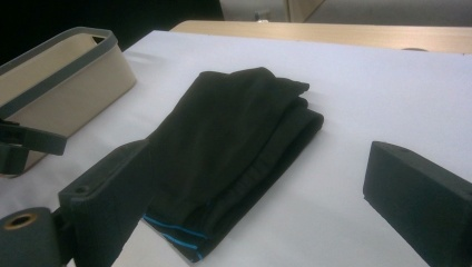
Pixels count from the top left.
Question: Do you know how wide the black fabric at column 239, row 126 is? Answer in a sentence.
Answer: The black fabric at column 239, row 126 is roughly 19.8 cm across.

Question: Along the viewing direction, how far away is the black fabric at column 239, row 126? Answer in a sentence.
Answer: The z-distance from the camera to the black fabric at column 239, row 126 is 24.4 cm.

